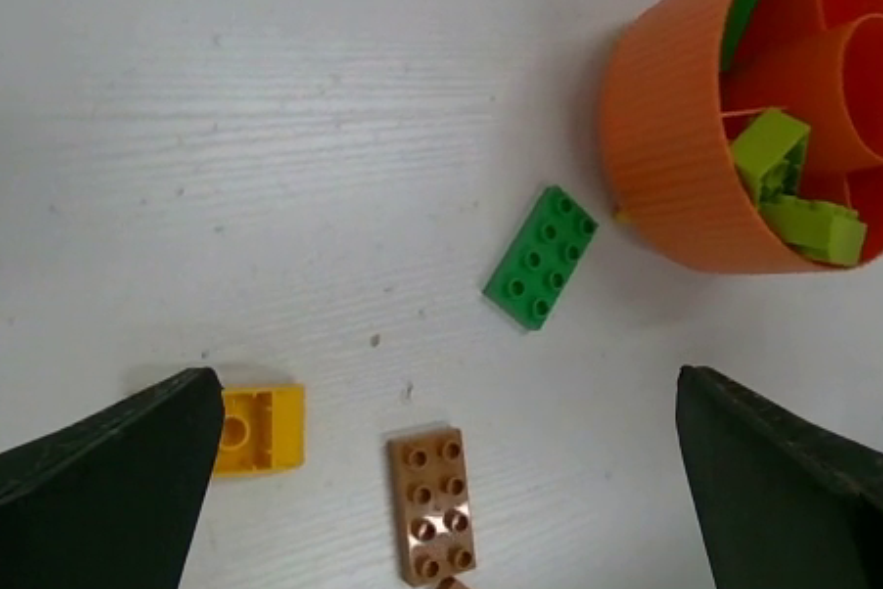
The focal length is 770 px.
Nudge the green lego near column 527, row 284 a little rightward in the picture: are the green brick near column 827, row 231 and the green lego near column 527, row 284 then further apart or closer together? closer together
Sweeping a sheet leftward across the whole view, which ends up covered last: the green brick near column 827, row 231 or the green lego near column 527, row 284? the green lego
Is the statement 'the small yellow lego near column 261, row 437 is to the right of the gripper, as the camera sees it' false or true? false
If you crop this photo a little at a time from the top edge, which of the small yellow lego near column 261, row 437 or the green brick near column 827, row 231 gets cut off first? the green brick
Which of the image's two halves, right or left, should you print if you want the small yellow lego near column 261, row 437 in the print? left
